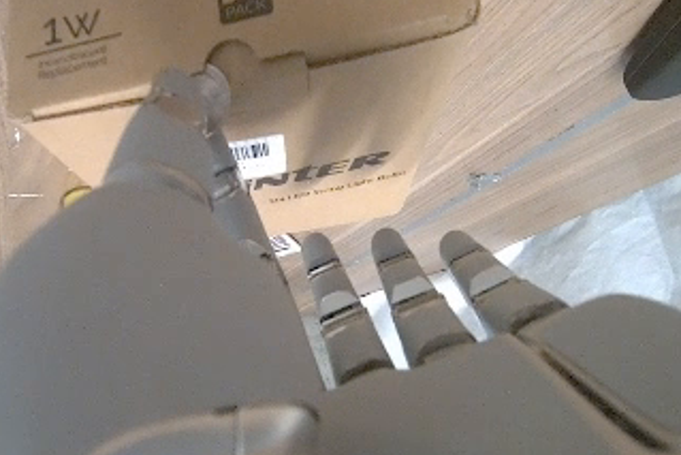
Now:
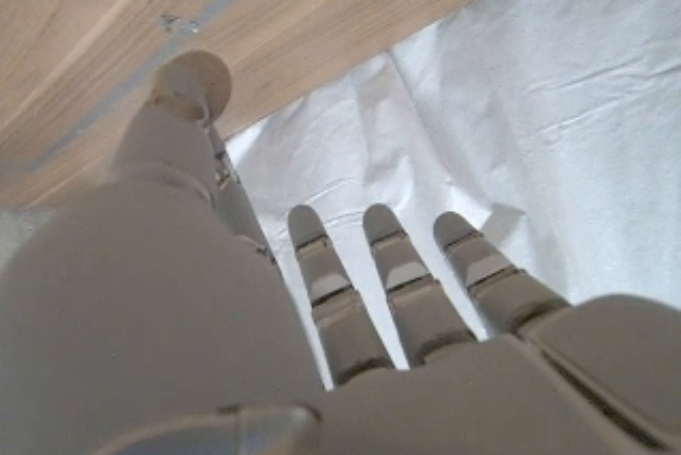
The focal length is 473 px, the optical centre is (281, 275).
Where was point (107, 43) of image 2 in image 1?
[412, 198]
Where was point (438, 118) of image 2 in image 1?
out of view
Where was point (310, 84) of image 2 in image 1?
[595, 204]
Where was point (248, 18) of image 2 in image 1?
[553, 162]
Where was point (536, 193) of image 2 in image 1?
out of view
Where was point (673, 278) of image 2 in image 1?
out of view
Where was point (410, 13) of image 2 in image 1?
out of view
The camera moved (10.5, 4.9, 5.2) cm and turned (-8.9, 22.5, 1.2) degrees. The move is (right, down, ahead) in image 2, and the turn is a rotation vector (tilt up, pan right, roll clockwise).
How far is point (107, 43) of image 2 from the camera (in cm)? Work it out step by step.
In image 1: (412, 198)
Lens distortion: small, but non-square pixels can throw off triangulation
Depth ≈ 46.2 cm
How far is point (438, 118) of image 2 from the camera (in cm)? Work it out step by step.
In image 1: out of view, so can't triangulate
Depth ≈ 58.5 cm
